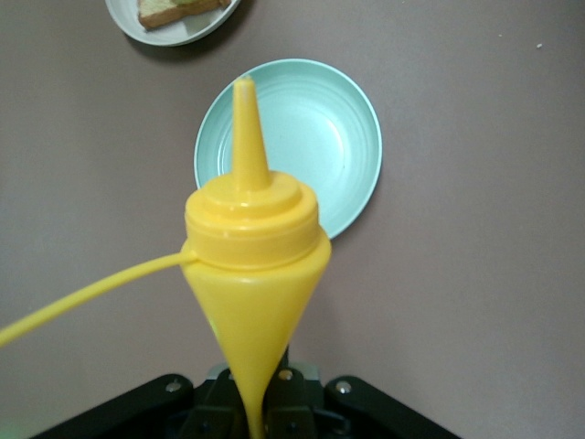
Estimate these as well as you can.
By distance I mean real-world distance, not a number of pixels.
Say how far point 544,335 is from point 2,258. 25.3 inches.
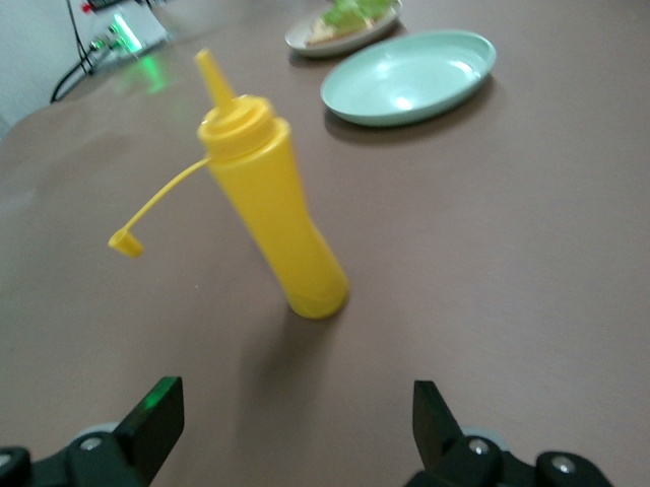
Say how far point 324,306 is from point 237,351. 2.8 inches.
